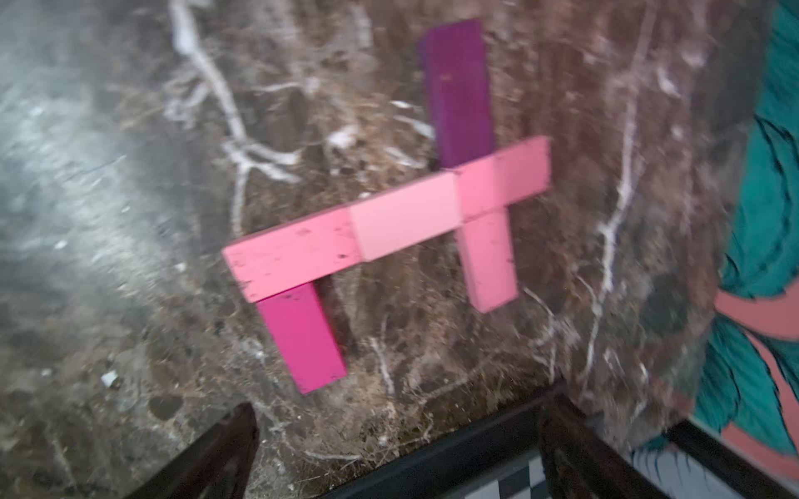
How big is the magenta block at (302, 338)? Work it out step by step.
Actual span ≈ 6.0 cm
Opposite edges: (283, 292), (323, 385)
Apparent span = sqrt((323 - 283)^2 + (385 - 292)^2) = 101 px
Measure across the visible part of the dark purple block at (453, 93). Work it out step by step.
Actual span ≈ 3.2 cm
Opposite edges: (427, 97), (490, 89)
Apparent span = sqrt((490 - 427)^2 + (97 - 89)^2) = 64 px
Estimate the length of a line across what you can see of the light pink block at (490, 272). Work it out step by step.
Actual span ≈ 6.0 cm
Opposite edges: (480, 216), (497, 307)
Apparent span = sqrt((497 - 480)^2 + (307 - 216)^2) = 93 px
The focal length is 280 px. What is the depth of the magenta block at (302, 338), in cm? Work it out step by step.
Distance = focal length * actual span / apparent span = 280 * 6.0 / 101 = 16.6 cm
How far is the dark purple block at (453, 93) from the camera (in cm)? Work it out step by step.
Distance = focal length * actual span / apparent span = 280 * 3.2 / 64 = 14.0 cm
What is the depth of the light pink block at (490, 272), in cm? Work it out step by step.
Distance = focal length * actual span / apparent span = 280 * 6.0 / 93 = 18.1 cm
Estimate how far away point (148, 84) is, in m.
0.12
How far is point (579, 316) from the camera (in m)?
0.24
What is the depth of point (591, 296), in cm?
23.4
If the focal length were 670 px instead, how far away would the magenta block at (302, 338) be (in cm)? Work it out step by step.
Distance = focal length * actual span / apparent span = 670 * 6.0 / 101 = 39.8 cm
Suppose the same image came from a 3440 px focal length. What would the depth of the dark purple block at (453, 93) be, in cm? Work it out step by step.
Distance = focal length * actual span / apparent span = 3440 * 3.2 / 64 = 172.0 cm
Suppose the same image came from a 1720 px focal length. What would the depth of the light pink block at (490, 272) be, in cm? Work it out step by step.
Distance = focal length * actual span / apparent span = 1720 * 6.0 / 93 = 111.0 cm
